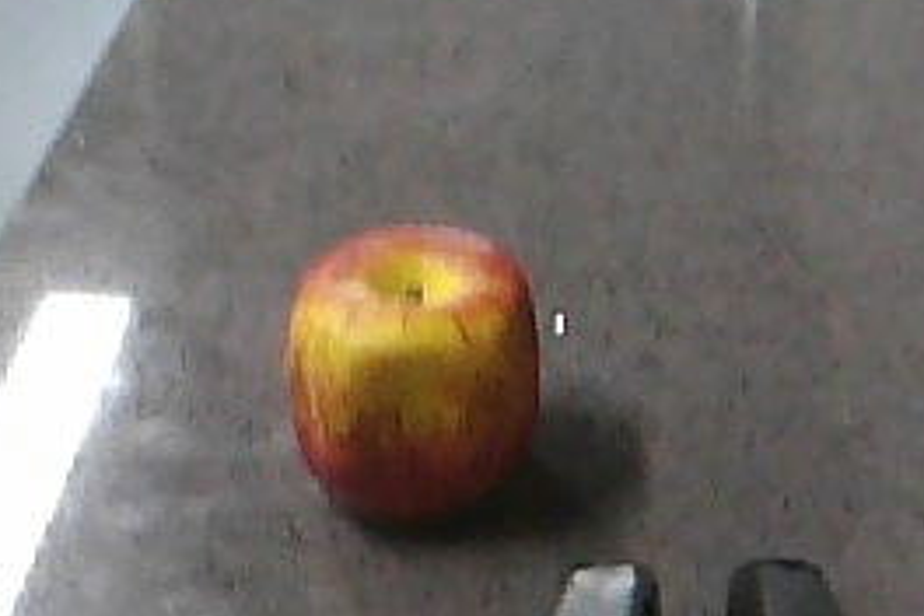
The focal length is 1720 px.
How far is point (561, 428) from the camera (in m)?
0.506
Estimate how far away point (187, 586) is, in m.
0.444
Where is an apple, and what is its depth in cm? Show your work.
Position in the image: (414, 313)
Opposite edges: (413, 225), (413, 519)
Size in pixels = 519 − 225 = 294 px
Physical size ≈ 8.0 cm
Depth = focal length × physical size / size in pixels = 1720 × 8.0 / 294 = 46.8 cm
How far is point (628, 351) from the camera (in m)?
0.542
